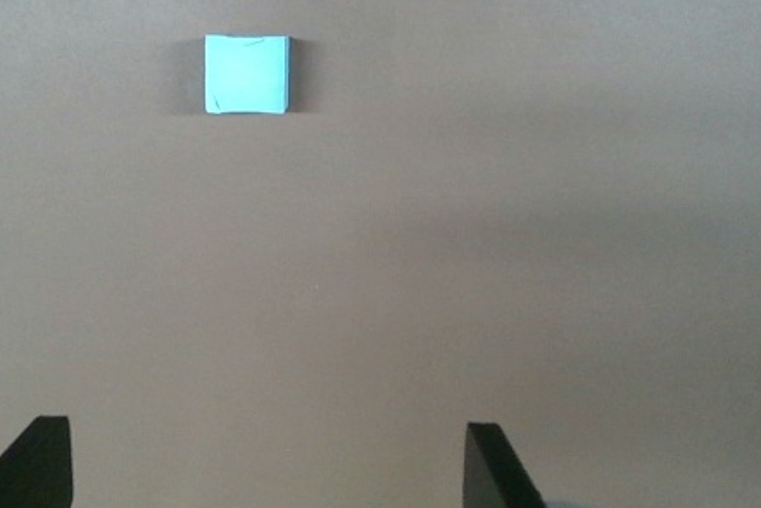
### Give me the fingertip distance to the blue block seen at (245, 66).
About 39.3 cm.

